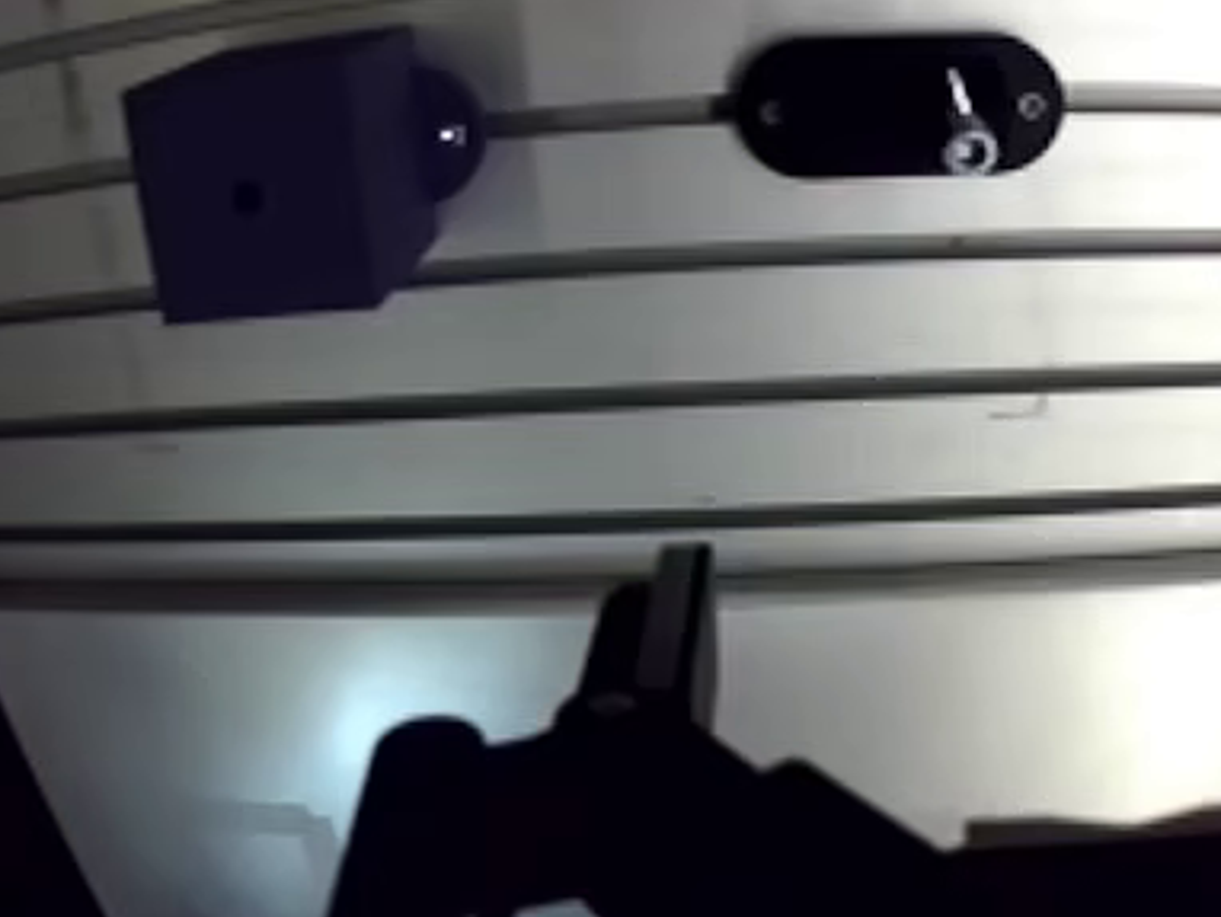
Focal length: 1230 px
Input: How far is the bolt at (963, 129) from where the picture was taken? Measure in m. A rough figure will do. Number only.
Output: 0.34
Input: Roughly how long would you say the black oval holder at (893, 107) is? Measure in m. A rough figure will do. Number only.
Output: 0.11
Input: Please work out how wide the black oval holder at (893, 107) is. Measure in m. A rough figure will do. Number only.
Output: 0.05
